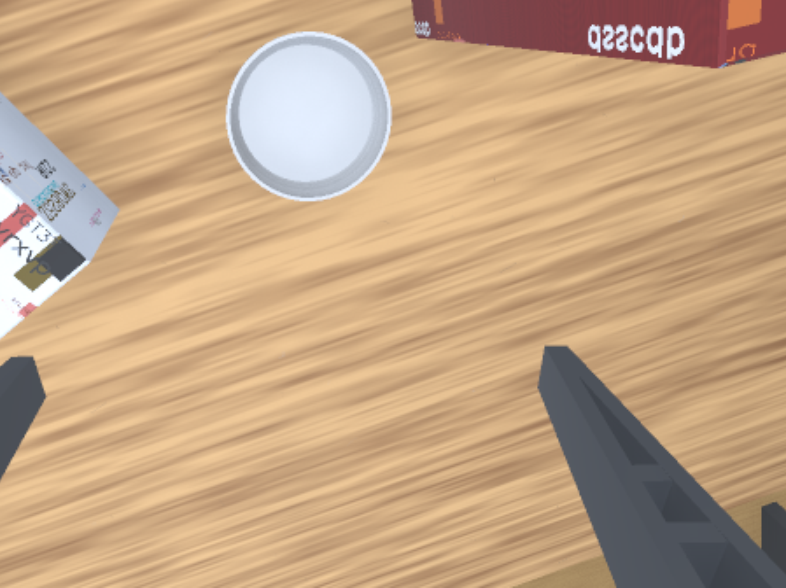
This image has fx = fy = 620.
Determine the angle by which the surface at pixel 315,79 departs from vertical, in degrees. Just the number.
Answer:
90
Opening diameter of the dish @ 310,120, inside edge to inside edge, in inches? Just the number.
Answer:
2.7
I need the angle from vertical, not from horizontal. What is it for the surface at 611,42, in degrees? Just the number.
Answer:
0
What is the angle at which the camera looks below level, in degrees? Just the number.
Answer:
62
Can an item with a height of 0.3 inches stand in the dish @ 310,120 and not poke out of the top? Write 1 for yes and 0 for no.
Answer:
1
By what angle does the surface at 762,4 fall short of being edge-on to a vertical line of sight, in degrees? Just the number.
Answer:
90
